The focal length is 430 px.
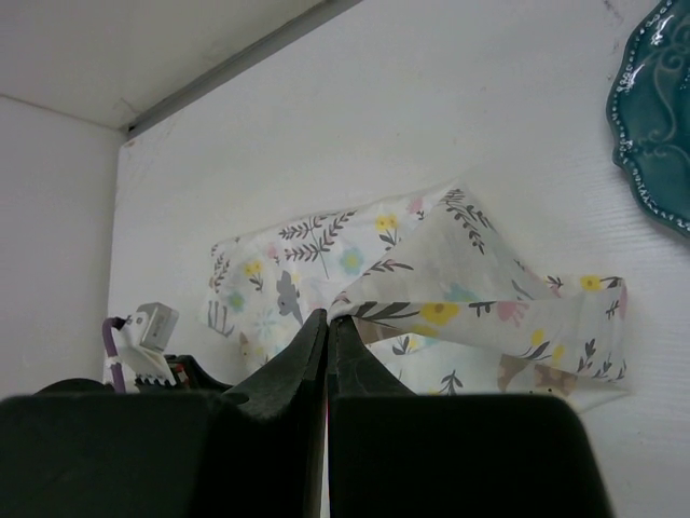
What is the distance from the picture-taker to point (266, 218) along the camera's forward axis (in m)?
0.52

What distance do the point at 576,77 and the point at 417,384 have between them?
26.7 cm

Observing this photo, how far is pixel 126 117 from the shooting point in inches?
31.34

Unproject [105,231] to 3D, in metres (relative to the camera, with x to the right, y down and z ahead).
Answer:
(-0.472, -0.060, 0.824)

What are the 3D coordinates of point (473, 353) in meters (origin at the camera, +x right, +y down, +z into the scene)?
(0.100, 0.072, 0.335)

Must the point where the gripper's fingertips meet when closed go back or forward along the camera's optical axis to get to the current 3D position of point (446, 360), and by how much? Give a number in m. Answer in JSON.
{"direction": "forward", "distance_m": 0.199}

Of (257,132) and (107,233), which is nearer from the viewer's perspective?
(257,132)

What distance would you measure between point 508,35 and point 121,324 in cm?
42.0

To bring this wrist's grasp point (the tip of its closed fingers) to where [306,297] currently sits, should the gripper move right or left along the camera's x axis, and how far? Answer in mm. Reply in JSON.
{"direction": "left", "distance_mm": 38}

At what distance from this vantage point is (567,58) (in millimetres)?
311

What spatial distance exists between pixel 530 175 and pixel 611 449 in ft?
0.64

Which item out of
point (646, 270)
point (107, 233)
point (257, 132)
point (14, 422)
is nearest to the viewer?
point (14, 422)

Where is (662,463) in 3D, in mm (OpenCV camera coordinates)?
(189, 120, 252)

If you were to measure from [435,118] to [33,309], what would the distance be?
0.75 m

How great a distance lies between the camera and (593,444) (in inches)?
10.85

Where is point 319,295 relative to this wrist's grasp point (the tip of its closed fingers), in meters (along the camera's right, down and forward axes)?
(-0.023, 0.015, 0.298)

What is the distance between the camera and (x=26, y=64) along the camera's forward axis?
63.1 cm

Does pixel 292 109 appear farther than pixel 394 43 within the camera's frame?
Yes

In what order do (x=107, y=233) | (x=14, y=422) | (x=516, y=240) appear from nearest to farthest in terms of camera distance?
(x=14, y=422) → (x=516, y=240) → (x=107, y=233)

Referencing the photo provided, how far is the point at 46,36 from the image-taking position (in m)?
0.57

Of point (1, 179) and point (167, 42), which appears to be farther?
point (1, 179)

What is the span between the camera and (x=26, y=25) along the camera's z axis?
0.55 metres

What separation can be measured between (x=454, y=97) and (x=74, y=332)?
772mm

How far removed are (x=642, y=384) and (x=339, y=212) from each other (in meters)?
0.29

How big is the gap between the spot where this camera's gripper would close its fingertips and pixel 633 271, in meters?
0.23

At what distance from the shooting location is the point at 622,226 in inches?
10.94

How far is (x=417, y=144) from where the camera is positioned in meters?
0.39
